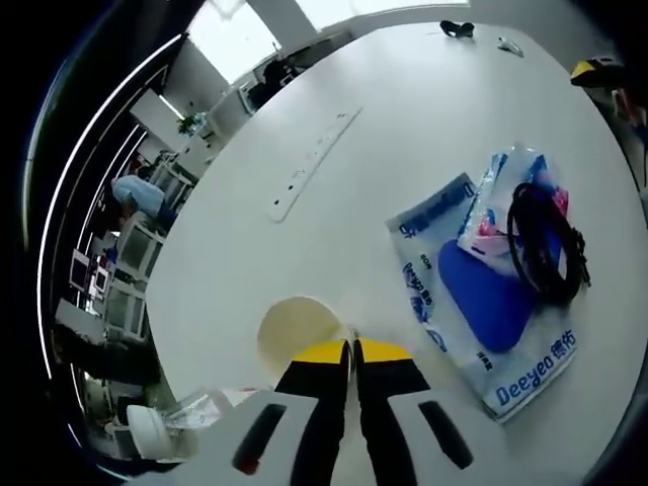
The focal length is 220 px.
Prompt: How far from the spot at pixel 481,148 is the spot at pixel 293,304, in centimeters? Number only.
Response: 28.6

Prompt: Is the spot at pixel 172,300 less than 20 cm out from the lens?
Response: No.

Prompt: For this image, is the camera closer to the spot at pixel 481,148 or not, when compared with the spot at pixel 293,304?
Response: No.

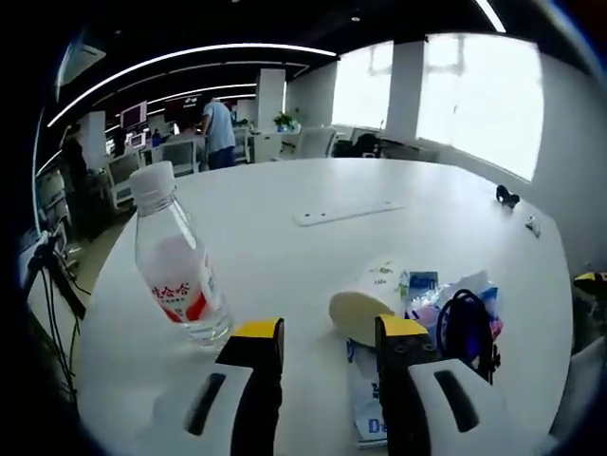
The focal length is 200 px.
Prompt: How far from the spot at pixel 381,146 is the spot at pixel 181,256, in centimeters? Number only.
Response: 293.7

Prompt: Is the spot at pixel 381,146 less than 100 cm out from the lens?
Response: No.

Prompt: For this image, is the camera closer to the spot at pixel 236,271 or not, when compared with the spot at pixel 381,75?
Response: Yes.

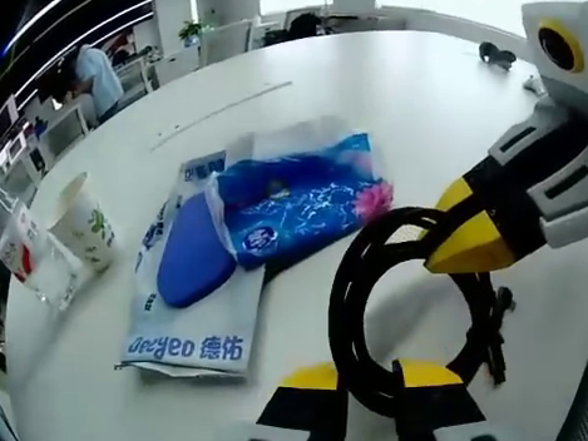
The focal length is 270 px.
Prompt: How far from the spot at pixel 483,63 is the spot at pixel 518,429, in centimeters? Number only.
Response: 101.4

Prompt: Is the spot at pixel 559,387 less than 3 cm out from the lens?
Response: No.

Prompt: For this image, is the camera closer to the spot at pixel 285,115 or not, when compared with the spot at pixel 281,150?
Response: No.

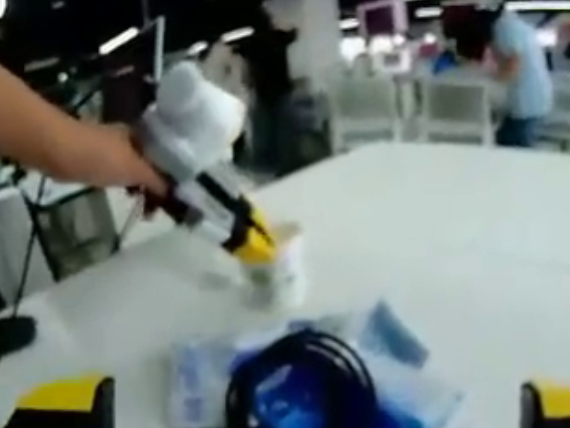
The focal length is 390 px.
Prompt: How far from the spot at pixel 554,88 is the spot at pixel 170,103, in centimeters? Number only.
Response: 301.3

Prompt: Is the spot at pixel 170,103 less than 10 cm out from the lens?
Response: No.

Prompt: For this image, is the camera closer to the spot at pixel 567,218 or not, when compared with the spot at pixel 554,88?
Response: Yes.

